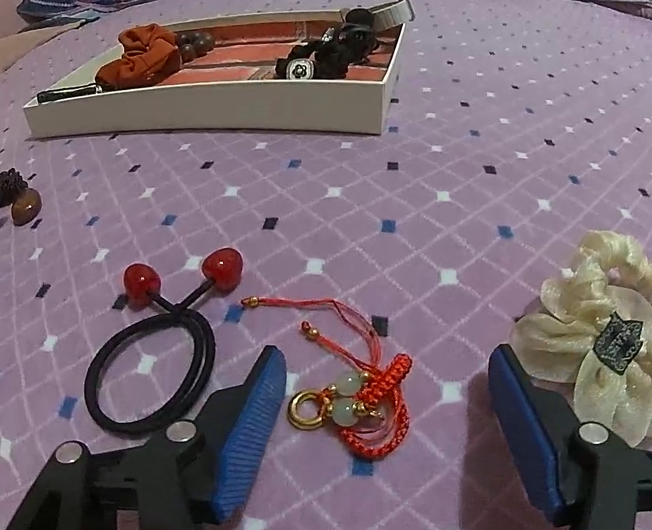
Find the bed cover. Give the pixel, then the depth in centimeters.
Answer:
(515, 150), 22.1 centimeters

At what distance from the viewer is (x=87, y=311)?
15.2 cm

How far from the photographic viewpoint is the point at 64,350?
138 millimetres

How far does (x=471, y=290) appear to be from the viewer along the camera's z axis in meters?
0.148

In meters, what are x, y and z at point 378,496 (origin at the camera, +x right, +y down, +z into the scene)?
(0.013, 0.064, 0.099)

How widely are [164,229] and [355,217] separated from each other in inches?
3.61

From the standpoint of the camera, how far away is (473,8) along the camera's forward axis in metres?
0.528

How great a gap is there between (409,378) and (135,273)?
110 mm

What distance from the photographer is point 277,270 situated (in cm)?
16.1

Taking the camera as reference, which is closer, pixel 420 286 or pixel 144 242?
pixel 420 286

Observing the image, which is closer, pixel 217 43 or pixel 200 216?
pixel 200 216

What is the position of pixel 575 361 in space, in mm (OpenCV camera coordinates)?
(75, 31, 105)

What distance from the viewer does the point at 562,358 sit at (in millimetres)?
108

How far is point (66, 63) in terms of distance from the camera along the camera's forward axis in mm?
513

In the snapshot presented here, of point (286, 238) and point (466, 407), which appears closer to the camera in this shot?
point (466, 407)

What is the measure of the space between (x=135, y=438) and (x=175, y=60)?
1.171ft

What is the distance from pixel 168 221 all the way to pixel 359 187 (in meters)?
0.096

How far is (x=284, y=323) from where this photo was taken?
0.468 ft

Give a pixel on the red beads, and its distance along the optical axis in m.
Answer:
(223, 268), 0.150 m

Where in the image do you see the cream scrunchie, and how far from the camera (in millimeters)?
[633, 334], 101 millimeters
